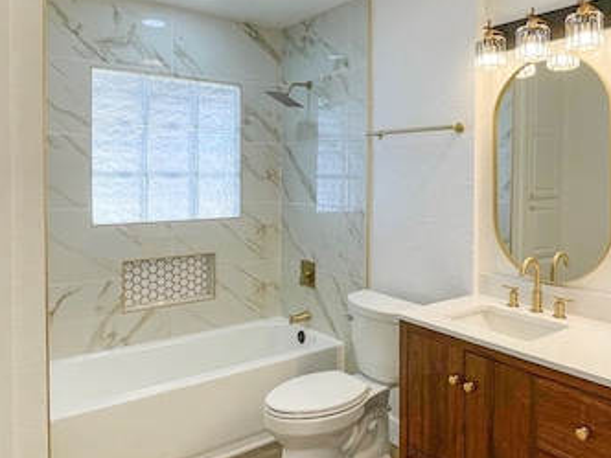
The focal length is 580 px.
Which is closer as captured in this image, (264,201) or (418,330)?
(418,330)

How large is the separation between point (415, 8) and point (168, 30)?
1450mm

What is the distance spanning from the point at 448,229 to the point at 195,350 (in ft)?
5.74

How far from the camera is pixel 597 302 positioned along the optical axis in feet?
6.62

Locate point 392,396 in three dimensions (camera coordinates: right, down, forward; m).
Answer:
(0.46, 0.87, 2.94)

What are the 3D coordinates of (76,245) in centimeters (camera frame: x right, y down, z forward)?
(-120, 10, 323)

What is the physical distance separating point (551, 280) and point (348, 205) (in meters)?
1.33

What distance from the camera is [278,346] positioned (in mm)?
3722

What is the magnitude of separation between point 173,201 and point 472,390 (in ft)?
7.29

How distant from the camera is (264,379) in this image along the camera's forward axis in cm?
298

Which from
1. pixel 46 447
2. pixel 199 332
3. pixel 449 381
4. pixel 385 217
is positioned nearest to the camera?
pixel 449 381

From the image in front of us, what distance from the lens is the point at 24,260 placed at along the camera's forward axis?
226 centimetres

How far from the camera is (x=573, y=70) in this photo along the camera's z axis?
2.11 metres

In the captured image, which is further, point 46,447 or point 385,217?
point 385,217

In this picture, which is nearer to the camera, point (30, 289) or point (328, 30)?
point (30, 289)

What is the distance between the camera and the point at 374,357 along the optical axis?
267 centimetres

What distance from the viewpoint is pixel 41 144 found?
2.29 m

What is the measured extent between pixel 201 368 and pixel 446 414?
6.33 ft

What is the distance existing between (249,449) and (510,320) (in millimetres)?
1518

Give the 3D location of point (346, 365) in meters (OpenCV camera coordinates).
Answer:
(0.24, 0.78, 3.27)

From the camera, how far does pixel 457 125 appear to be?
2508mm

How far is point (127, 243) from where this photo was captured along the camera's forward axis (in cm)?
336

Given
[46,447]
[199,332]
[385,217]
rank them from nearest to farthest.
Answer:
1. [46,447]
2. [385,217]
3. [199,332]
